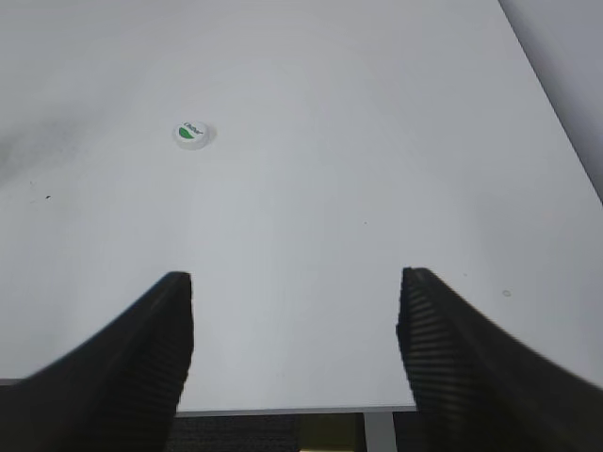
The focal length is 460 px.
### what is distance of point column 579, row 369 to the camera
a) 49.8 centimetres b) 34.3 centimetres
b)

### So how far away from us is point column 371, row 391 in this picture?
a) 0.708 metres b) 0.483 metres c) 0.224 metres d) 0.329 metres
d)

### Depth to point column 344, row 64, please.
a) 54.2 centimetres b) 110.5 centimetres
a)

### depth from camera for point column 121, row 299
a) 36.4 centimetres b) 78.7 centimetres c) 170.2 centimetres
a)

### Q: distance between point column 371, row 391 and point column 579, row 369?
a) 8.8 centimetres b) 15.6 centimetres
b)

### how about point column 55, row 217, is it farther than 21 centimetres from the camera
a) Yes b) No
a)

